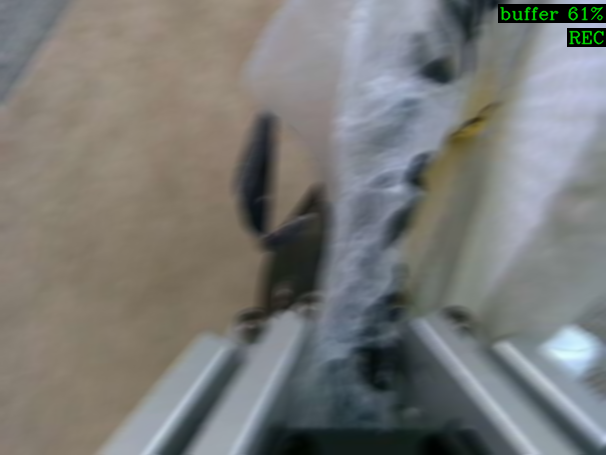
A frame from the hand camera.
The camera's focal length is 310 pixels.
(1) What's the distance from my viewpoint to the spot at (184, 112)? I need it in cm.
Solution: About 43.1 centimeters
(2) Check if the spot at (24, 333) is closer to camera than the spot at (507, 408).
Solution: No
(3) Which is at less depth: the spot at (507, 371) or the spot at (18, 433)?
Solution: The spot at (507, 371)
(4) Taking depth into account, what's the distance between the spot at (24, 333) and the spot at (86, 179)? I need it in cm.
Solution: About 14.3 centimeters
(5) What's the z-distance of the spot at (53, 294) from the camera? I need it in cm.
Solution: About 33.2 centimeters
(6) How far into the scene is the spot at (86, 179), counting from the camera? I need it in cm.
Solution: About 37.8 centimeters
